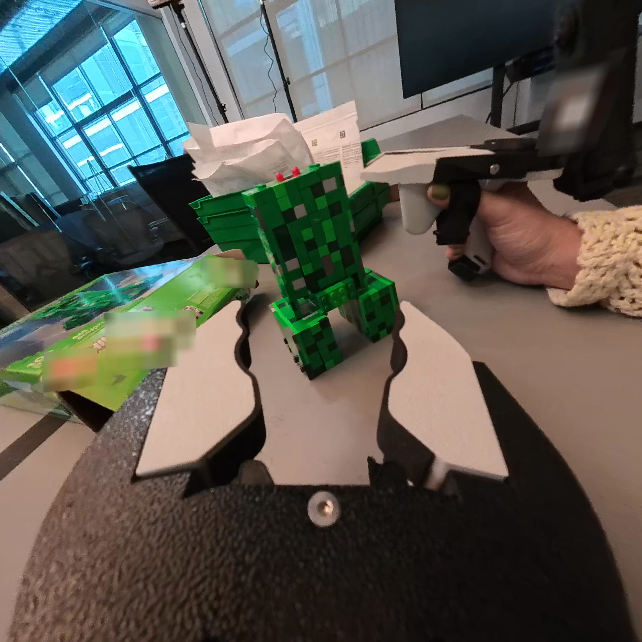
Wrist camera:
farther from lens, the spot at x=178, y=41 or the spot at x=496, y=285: The spot at x=178, y=41
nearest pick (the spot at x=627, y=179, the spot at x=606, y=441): The spot at x=606, y=441
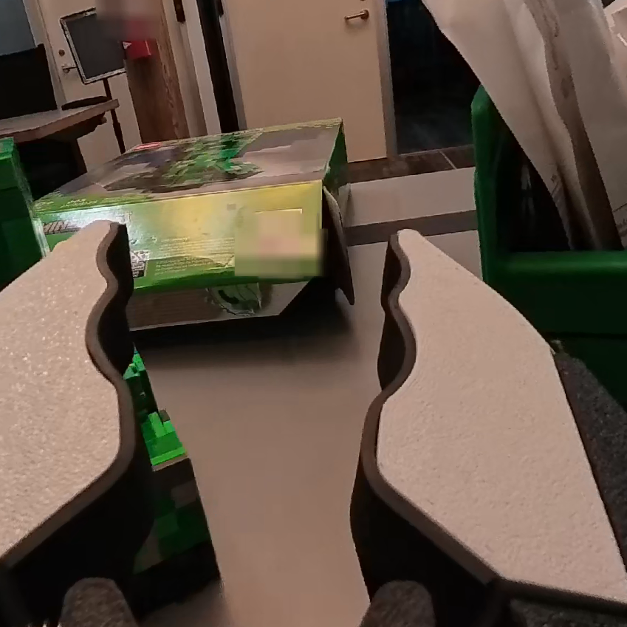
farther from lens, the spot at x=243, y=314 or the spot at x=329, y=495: The spot at x=243, y=314
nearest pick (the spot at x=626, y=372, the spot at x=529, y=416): The spot at x=529, y=416
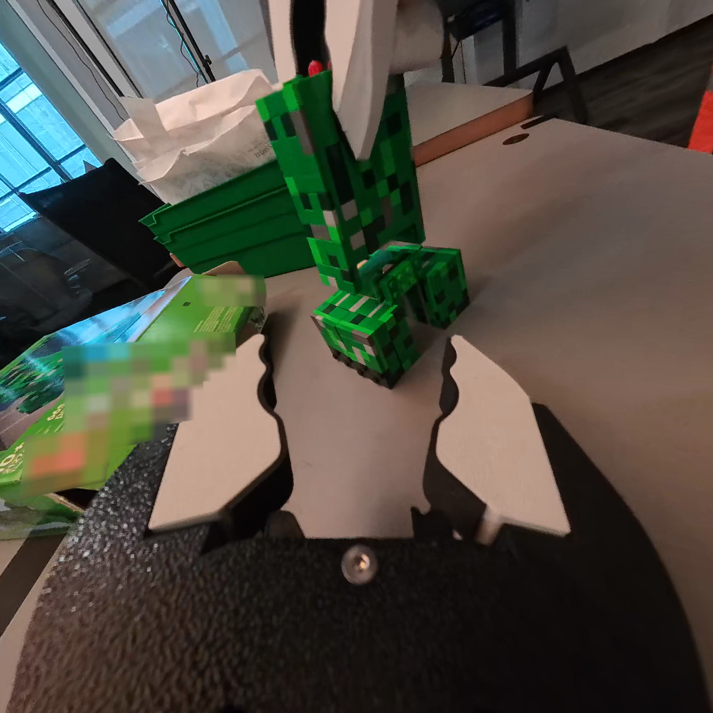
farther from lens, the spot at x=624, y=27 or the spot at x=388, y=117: The spot at x=624, y=27
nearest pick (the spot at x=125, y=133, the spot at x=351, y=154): The spot at x=351, y=154
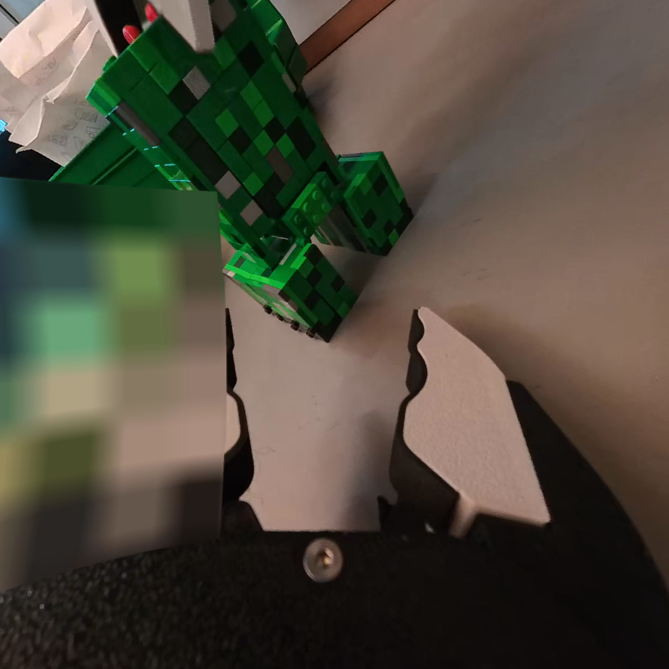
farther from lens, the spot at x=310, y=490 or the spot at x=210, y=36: The spot at x=310, y=490
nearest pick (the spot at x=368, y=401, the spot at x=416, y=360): The spot at x=416, y=360
